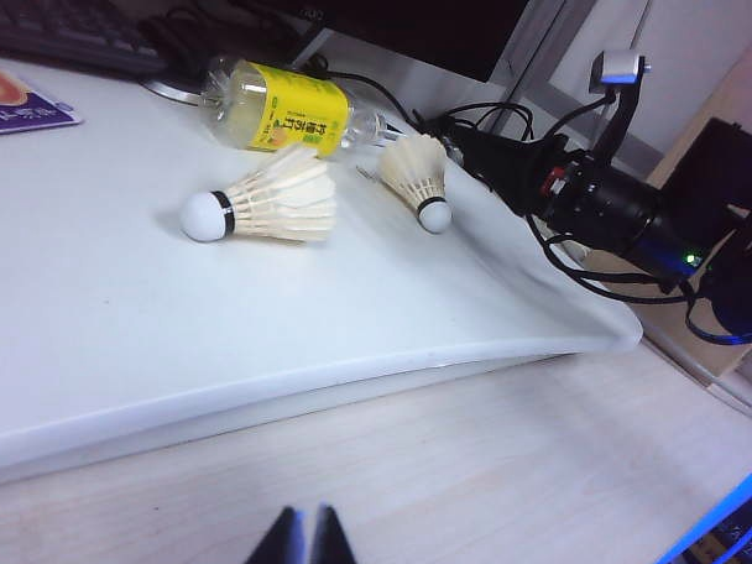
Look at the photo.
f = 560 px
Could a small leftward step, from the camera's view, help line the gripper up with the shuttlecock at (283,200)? yes
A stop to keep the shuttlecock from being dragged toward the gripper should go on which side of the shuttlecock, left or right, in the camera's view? right
